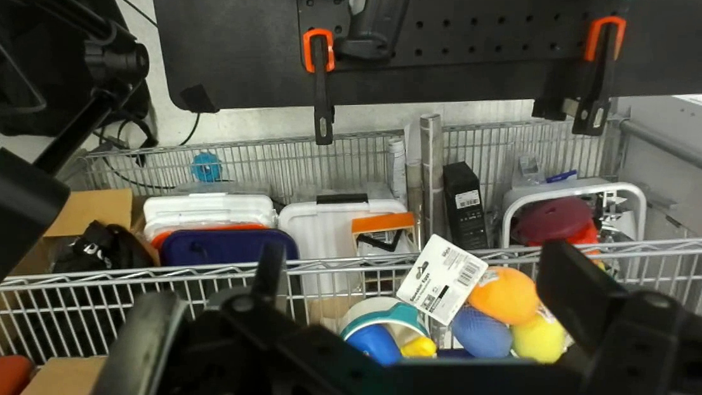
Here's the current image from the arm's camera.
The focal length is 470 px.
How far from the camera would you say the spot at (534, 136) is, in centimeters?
The depth is 120.1 cm.

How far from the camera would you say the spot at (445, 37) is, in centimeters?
The depth is 44.3 cm.

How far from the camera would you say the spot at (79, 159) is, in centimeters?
The depth is 123.0 cm.

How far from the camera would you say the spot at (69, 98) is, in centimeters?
The depth is 93.2 cm.

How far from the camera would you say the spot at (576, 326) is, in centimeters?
The depth is 13.8 cm.

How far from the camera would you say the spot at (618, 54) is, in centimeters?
The depth is 46.6 cm.

